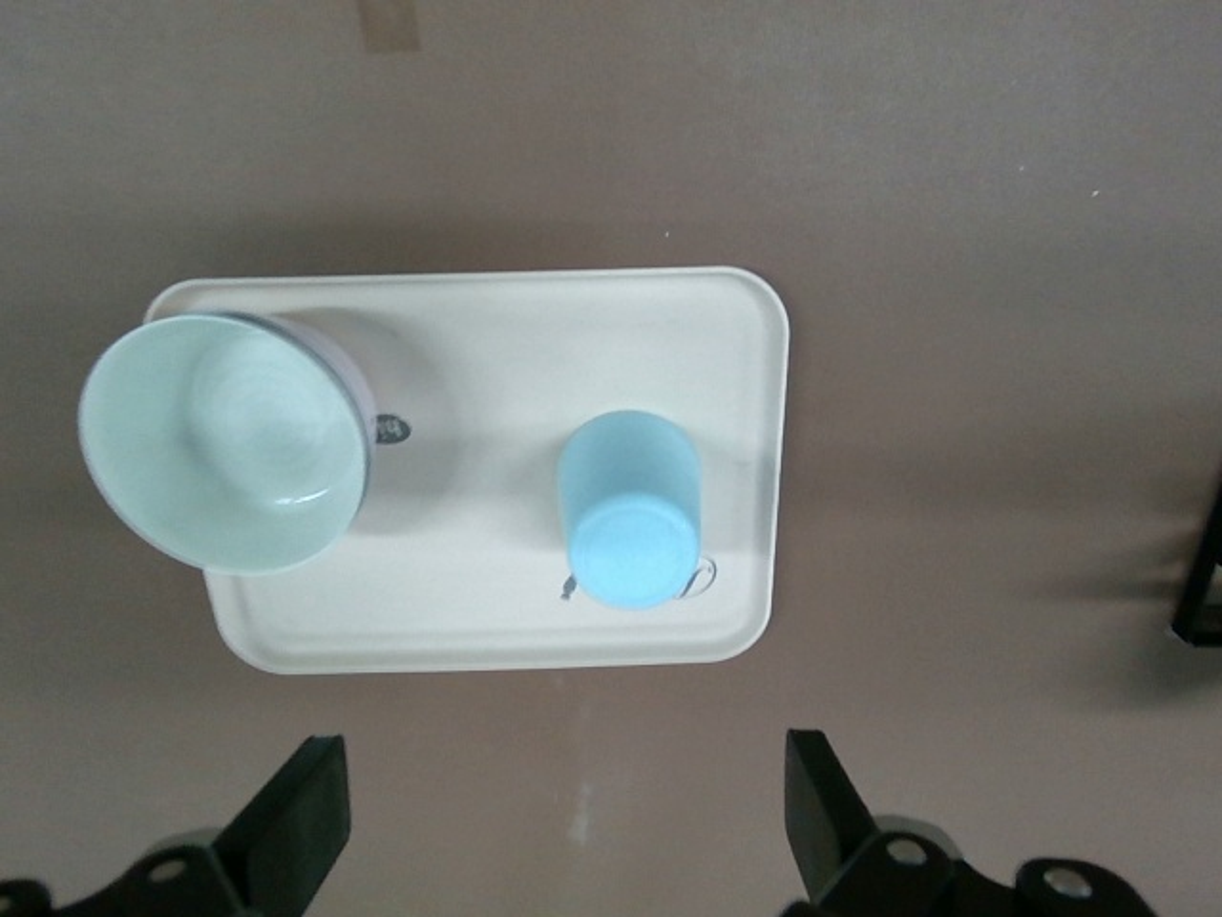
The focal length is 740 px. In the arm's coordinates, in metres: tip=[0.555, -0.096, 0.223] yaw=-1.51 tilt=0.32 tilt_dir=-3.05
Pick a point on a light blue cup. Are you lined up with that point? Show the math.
Light blue cup: pixel (631, 467)
Spot straight below the gripper: (589, 410)
Offset right in the picture: about 0.020 m
Offset up in the picture: about -0.007 m
Picture right, in the arm's axes = (cos(yaw), sin(yaw)) = (cos(-1.51), sin(-1.51)) = (0.061, -0.998)
Picture up, in the arm's axes = (-sin(yaw), cos(yaw)) = (0.998, 0.061)
Move = offset right * picture right + offset up * picture up = 0.020 * (0.061, -0.998) + (-0.007) * (0.998, 0.061) = (-0.006, -0.020) m
New position = tip + move = (0.555, -0.096) + (-0.006, -0.020) = (0.549, -0.116) m
Distance to move = sqrt((-0.006)^2 + (-0.020)^2) = 0.021 m
Lined up (within 0.02 m)? 0.021 >= 0.02, so no
